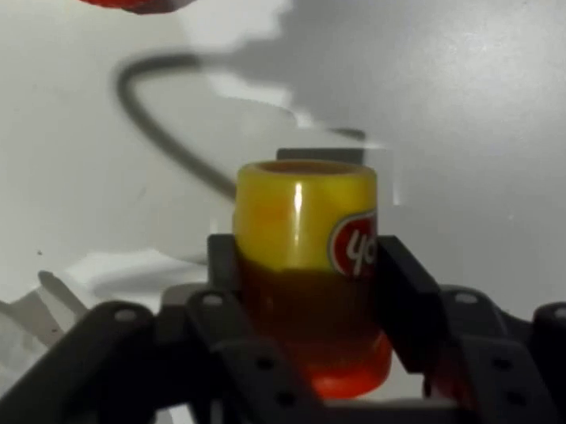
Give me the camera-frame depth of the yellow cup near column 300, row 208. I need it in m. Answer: Roughly 0.151 meters.
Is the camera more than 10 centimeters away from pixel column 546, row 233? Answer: Yes.
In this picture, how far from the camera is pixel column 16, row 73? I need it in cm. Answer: Roughly 19.4 centimeters.
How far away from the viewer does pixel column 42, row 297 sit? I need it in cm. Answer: Roughly 22.9 centimeters.
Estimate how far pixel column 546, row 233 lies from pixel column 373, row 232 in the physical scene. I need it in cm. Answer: Roughly 9.6 centimeters.
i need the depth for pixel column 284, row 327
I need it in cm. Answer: Roughly 15.5 centimeters.
